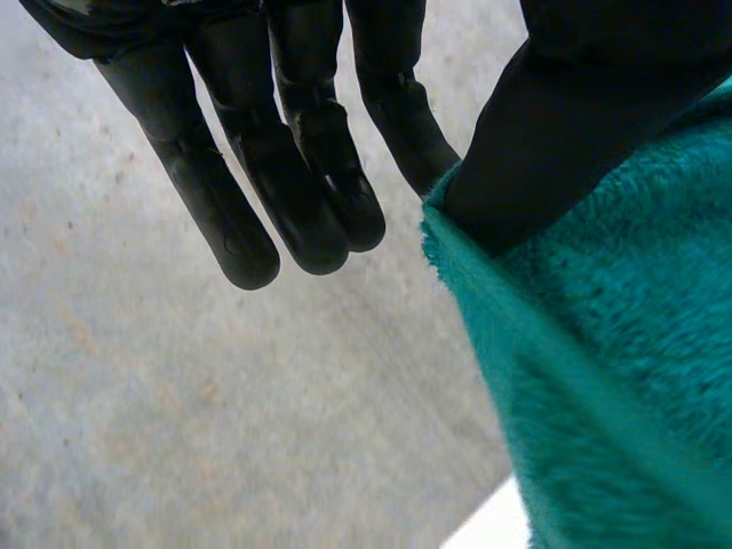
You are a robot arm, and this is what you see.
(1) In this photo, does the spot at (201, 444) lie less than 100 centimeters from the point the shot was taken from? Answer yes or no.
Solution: Yes
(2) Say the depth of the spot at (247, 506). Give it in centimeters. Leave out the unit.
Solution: 65.3
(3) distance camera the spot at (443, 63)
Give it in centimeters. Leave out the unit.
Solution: 87.5
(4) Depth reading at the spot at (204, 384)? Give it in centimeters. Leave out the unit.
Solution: 67.8
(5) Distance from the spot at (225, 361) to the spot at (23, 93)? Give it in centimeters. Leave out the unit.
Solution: 55.2
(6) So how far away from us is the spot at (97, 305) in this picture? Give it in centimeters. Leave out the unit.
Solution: 67.5
